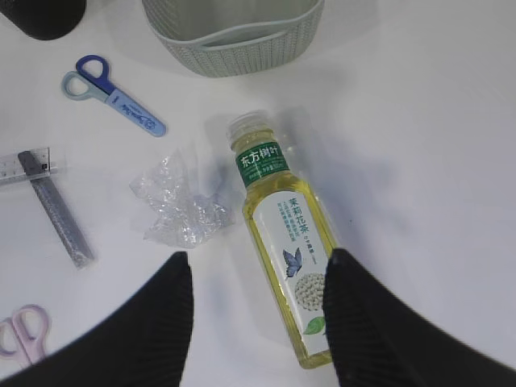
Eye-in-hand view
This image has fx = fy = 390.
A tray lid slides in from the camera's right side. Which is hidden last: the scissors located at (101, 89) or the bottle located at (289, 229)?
the scissors
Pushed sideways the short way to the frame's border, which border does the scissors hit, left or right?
left
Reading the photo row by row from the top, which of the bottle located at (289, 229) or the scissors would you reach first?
the scissors
